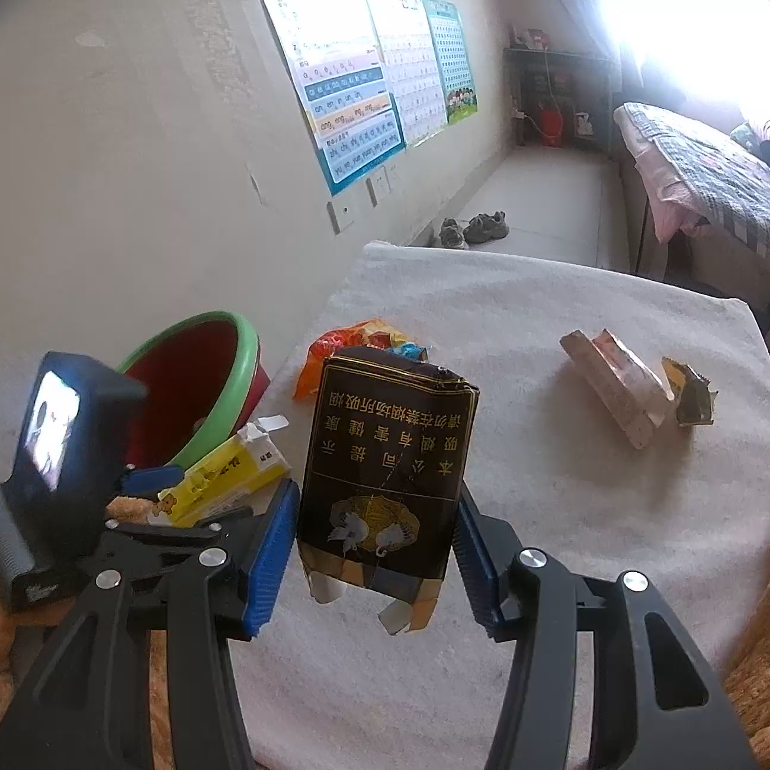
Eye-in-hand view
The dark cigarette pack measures 4.8 cm across.
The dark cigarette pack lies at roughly 10.5 cm from the camera.
